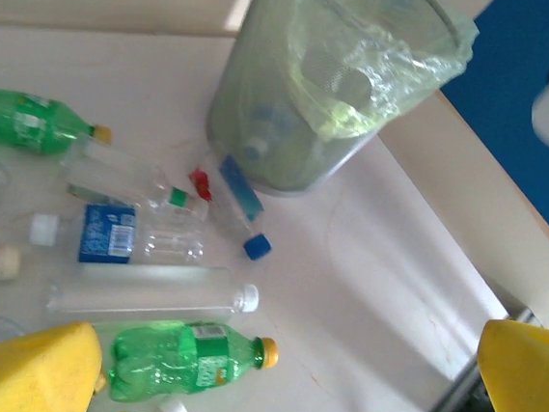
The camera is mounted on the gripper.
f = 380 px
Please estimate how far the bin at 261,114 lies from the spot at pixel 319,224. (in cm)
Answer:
20.3
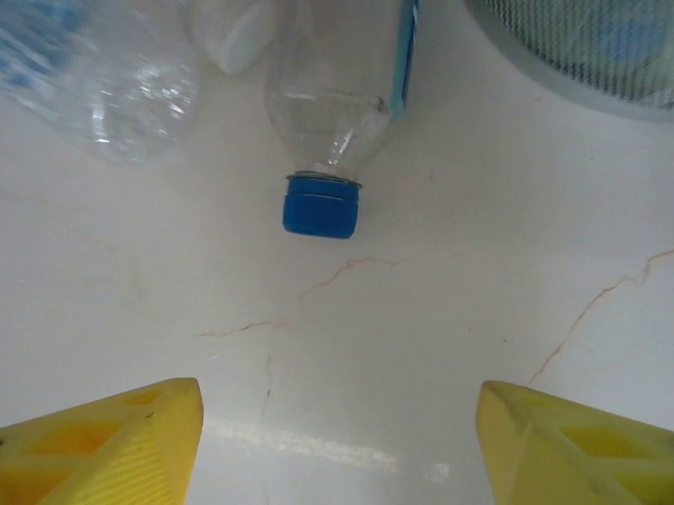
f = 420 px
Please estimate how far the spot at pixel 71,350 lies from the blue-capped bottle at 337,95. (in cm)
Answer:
18.3
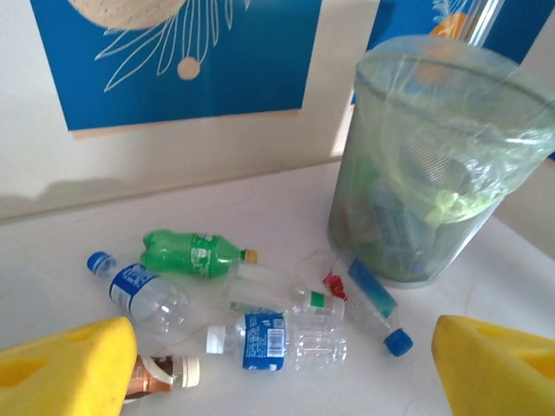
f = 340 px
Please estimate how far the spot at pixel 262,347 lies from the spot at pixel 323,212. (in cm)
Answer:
33.0
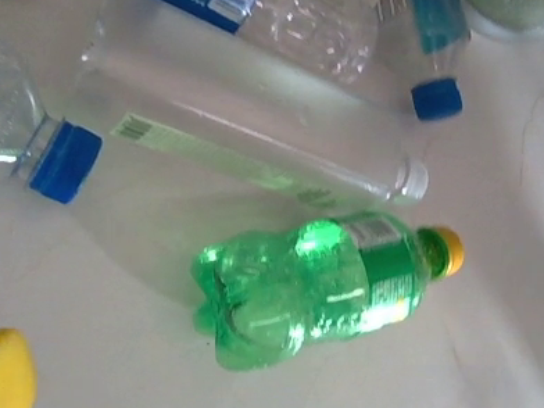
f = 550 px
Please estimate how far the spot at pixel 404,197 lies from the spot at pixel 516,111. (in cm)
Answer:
20.0
